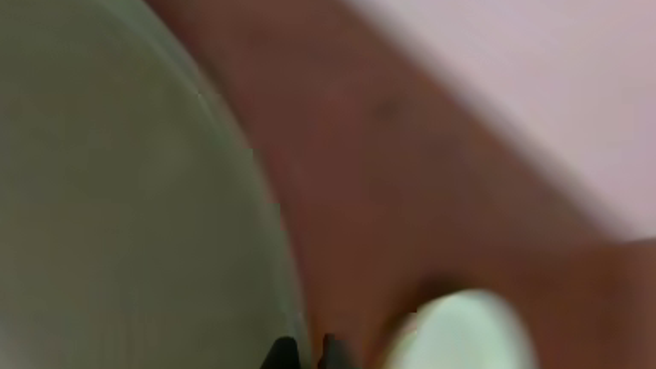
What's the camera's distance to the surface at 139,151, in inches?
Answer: 4.3 in.
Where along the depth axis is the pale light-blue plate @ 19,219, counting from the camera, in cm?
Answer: 11.5 cm.
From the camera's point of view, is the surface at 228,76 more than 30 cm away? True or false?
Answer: True.
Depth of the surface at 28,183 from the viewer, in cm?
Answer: 11.4 cm.
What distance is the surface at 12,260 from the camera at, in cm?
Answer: 11.7 cm.
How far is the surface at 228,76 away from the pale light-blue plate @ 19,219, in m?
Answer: 0.274 m.
